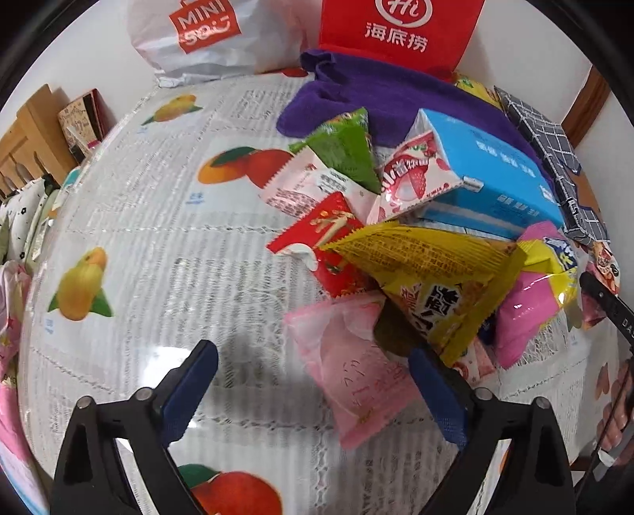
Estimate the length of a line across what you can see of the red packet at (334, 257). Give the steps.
True span ≈ 5.4 cm
Endpoints: (302, 218), (362, 291)
Span in the image = sqrt((362 - 302)^2 + (291 - 218)^2) = 94 px
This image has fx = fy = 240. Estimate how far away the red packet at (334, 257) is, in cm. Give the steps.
Distance from the camera = focal length * true span / span in the image = 240 * 5.4 / 94 = 13.8 cm
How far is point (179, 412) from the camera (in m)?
0.067
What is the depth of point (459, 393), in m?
0.067
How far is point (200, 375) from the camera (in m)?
0.089
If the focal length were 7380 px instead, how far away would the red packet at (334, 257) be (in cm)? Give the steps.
Distance from the camera = focal length * true span / span in the image = 7380 * 5.4 / 94 = 424.0 cm
